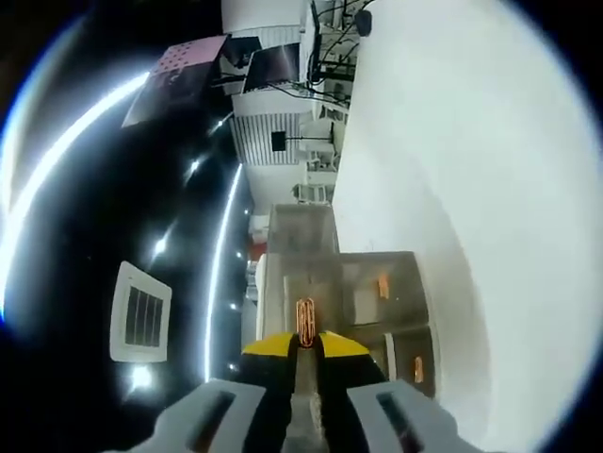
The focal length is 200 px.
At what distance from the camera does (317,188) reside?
3898 mm

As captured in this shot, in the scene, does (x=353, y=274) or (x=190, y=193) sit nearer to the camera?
(x=353, y=274)

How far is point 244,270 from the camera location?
17.179 ft

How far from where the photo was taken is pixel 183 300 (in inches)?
103.69

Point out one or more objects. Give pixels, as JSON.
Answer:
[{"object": "white bench", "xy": [490, 190]}, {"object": "paper clip", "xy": [306, 321]}, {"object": "clear drawer organiser", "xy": [344, 297]}]

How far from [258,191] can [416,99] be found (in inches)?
224.53

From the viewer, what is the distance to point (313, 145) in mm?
4481

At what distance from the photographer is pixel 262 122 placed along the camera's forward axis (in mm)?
4191

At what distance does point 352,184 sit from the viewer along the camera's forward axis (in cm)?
61.4

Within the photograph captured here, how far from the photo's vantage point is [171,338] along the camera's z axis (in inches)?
85.02

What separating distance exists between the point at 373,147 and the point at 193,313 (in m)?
3.557

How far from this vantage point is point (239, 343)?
15.183ft

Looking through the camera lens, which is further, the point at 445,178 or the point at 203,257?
the point at 203,257

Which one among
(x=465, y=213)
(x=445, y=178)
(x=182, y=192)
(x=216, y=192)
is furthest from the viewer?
(x=216, y=192)

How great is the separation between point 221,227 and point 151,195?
211.2 cm

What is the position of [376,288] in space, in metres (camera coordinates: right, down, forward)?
(0.094, 0.065, 0.247)

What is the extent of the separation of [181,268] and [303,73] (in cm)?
311.8

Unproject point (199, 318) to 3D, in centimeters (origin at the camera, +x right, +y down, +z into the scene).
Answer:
(-192.0, 143.3, 301.2)
